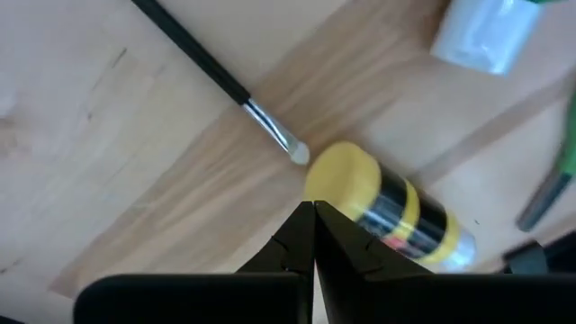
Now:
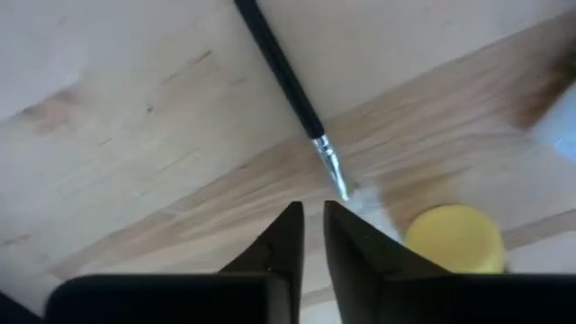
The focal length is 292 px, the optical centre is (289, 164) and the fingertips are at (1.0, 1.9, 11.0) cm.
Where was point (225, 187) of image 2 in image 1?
[182, 171]
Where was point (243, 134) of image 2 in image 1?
[181, 118]
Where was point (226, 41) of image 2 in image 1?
[137, 36]
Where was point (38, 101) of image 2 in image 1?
out of view
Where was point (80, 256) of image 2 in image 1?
[73, 267]
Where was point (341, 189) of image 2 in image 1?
[285, 146]
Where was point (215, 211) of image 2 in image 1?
[181, 195]
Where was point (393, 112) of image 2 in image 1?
[309, 63]
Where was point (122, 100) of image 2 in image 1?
[61, 113]
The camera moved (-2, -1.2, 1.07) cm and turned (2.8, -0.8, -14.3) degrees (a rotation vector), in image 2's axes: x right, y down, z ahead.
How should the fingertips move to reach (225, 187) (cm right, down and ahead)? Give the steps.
In image 1: (182, 171)
Lens distortion: small
Without the rotation = (182, 171) rotated by (-2.8, 0.8, 14.3) degrees = (186, 159)
Parallax in x = 186 − 225 = -39 px
Pixels from centre = 186 − 289 = -103 px
Depth = (focal length × move right − pixels from centre × move ahead) ÷ parallax = (292 × (-2) − (-103) × 1.07) ÷ (-39) = (-584 − (-110.21)) ÷ (-39) = -473.79 ÷ (-39) = 12.1 cm
Right of the camera = (x − centre x) × depth ÷ focal length = (225 − 289) × 12.1 ÷ 292 = -2.7 cm
Down from the camera = (y − centre y) × depth ÷ focal length = (187 − 164) × 12.1 ÷ 292 = 1.0 cm
From the fingertips = (right, down, depth) − fingertips = (-2.7, 1.0, 12.1) − (1.0, 1.9, 11.0) = (-3.7, -0.9, 1.1) cm
Between the fingers? maybe
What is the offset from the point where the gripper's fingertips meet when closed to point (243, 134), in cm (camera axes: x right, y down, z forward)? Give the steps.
In image 1: (181, 118)
Lens distortion: small
Without the rotation = (181, 118) rotated by (-2.8, 0.8, 14.3) degrees = (199, 108)
Parallax in x = 199 − 243 = -44 px
Pixels from centre = 199 − 289 = -90 px
Depth = (focal length × move right − pixels from centre × move ahead) ÷ parallax = (292 × (-2) − (-90) × 1.07) ÷ (-44) = (-584 − (-96.3)) ÷ (-44) = -487.7 ÷ (-44) = 11.1 cm
Right of the camera = (x − centre x) × depth ÷ focal length = (243 − 289) × 11.1 ÷ 292 = -1.7 cm
Down from the camera = (y − centre y) × depth ÷ focal length = (134 − 164) × 11.1 ÷ 292 = -1.1 cm
From the fingertips = (right, down, depth) − fingertips = (-1.7, -1.1, 11.1) − (1.0, 1.9, 11.0) = (-2.7, -3.0, 0.1) cm
Between the fingers? no
